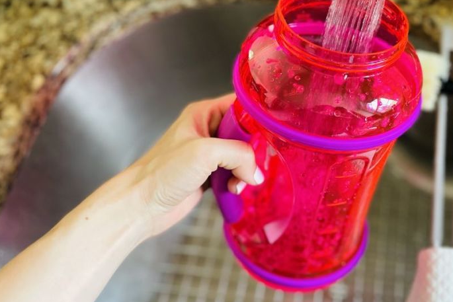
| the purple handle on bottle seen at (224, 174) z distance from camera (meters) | 0.522 |
